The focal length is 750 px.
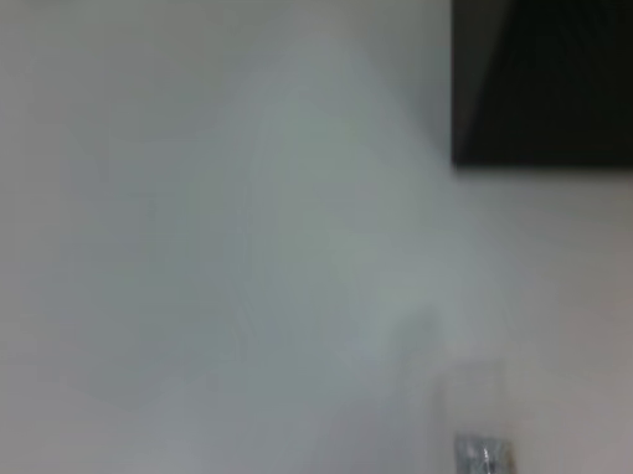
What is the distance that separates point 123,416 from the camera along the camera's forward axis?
0.707 feet

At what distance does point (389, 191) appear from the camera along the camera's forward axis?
22.5cm

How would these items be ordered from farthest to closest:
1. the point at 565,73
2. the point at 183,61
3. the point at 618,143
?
the point at 183,61, the point at 618,143, the point at 565,73

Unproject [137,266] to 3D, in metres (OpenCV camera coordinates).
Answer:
(-0.054, 0.009, 0.225)

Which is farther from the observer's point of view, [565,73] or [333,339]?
[333,339]

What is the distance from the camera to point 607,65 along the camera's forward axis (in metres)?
0.165

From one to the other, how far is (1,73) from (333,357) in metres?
0.139

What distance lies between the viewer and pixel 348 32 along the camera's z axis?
0.237m

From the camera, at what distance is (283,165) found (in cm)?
22.9

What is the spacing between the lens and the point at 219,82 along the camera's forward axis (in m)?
0.236

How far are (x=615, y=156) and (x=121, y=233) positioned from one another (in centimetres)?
14.4

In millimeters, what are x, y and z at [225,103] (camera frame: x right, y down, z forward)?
(-28, -42, 234)

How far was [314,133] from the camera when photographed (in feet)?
0.756

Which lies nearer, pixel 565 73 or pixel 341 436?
pixel 565 73

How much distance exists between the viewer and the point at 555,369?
212 mm

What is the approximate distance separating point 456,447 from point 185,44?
0.147 m

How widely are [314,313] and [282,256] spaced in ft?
0.064

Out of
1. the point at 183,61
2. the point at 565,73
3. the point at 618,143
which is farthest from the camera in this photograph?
the point at 183,61

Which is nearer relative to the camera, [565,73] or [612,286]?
[565,73]

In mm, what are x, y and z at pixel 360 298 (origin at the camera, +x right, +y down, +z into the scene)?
(13, 18, 219)

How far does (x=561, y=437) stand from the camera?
0.683ft

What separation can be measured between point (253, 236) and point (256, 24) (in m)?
0.069

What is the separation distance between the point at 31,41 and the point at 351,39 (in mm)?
103
